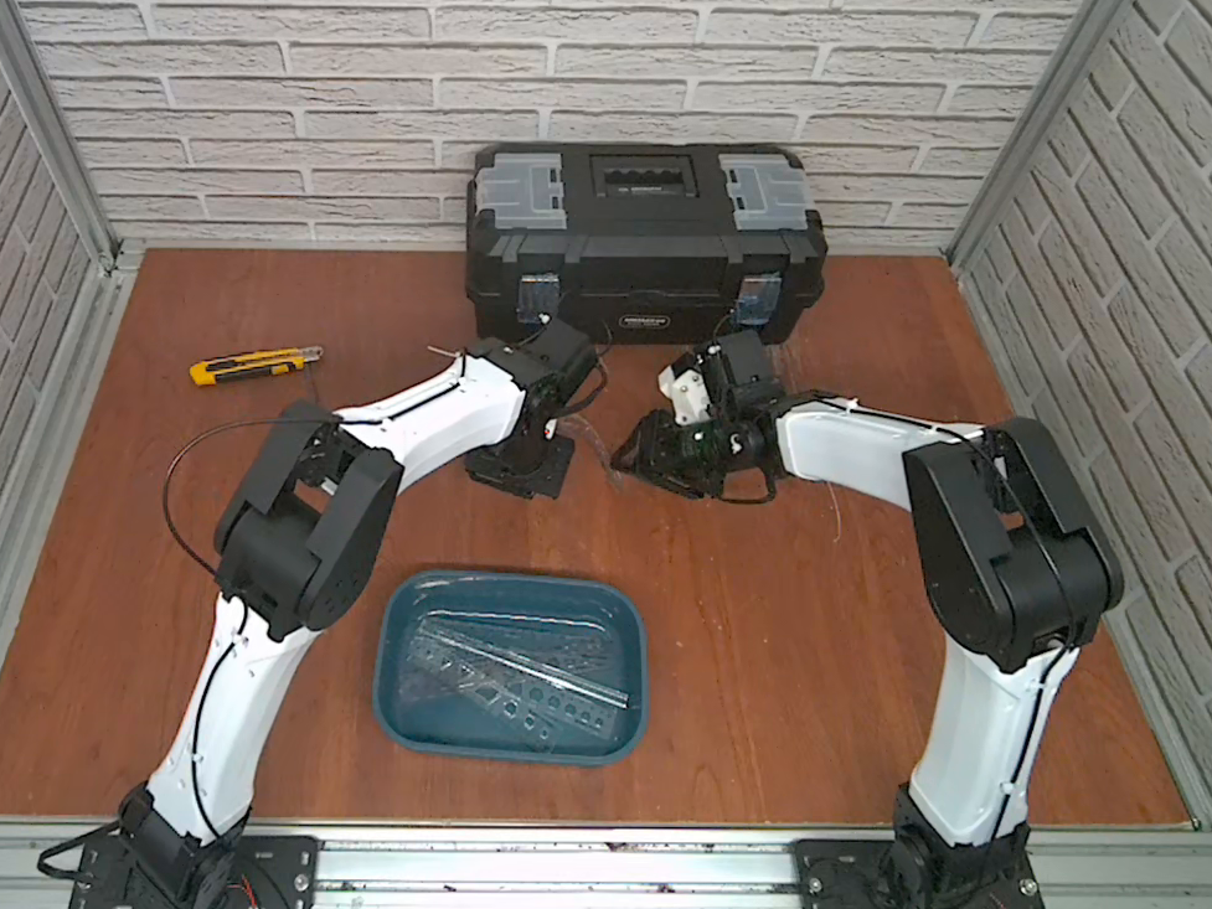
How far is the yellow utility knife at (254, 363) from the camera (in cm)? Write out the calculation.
Actual span ≈ 16.2 cm
Edge pixels: (187, 373), (322, 353)
Span in the image = √((322 - 187)² + (373 - 353)²) = 136 px
Focal length ≈ 900 px
Depth = focal length · actual span / span in the image = 900 · 16.2 / 136 = 107.2 cm
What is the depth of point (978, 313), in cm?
123.5
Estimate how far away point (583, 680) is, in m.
0.862
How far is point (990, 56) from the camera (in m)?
1.040
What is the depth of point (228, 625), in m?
0.602
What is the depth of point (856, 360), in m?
1.124
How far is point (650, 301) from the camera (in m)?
1.041
